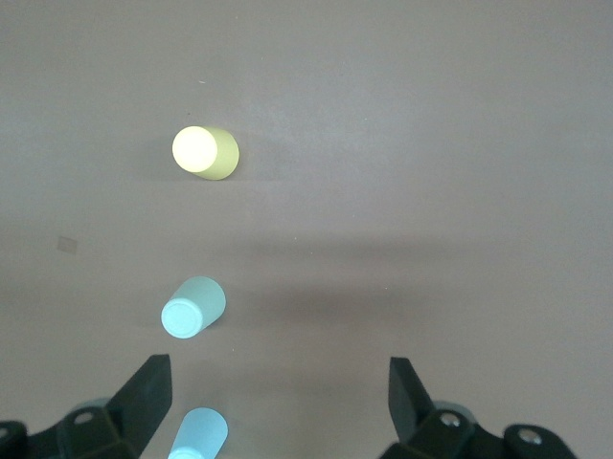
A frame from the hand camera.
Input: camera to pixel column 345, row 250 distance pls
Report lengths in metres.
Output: 0.550
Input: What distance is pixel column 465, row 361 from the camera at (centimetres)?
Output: 56.4
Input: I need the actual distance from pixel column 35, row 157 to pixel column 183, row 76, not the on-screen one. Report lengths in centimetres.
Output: 25.6
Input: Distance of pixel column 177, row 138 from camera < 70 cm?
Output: yes
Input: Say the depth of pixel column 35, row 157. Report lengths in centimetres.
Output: 55.1
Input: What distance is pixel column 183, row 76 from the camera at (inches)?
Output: 20.8
